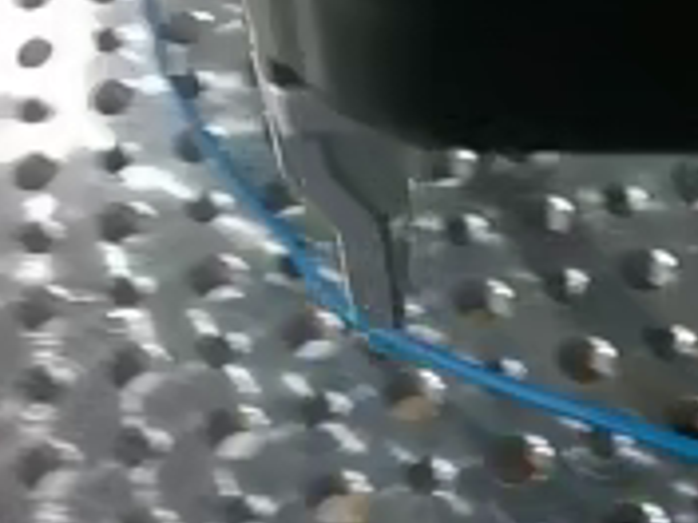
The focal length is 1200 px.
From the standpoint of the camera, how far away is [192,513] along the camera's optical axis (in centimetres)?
18.8

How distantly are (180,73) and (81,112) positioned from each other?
0.063 ft

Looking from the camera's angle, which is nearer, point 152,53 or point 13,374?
point 13,374

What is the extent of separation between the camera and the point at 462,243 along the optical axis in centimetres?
20.4

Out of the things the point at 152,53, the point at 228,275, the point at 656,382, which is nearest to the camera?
the point at 656,382

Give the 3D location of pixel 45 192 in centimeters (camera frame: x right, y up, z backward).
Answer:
(-5.3, 1.2, -22.3)

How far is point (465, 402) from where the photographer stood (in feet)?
0.623

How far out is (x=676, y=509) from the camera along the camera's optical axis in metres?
0.176

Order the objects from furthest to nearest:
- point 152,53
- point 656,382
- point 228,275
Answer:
point 152,53
point 228,275
point 656,382

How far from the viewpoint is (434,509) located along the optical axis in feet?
0.597

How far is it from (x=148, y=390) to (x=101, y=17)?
8.2 cm

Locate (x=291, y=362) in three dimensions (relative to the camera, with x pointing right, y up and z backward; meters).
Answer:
(-0.009, -0.016, -0.198)

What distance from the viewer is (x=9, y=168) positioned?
0.744 feet

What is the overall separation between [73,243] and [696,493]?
0.113 meters

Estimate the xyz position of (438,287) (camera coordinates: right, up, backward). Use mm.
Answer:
(15, -4, -201)

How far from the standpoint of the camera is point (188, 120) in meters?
0.227

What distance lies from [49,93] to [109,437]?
0.073 meters

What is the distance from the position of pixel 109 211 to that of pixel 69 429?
4.1cm

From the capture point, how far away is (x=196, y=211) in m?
0.216

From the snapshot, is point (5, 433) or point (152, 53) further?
point (152, 53)

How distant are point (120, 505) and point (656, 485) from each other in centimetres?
8.1

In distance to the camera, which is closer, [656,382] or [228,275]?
[656,382]

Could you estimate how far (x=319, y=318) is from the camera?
20.2cm
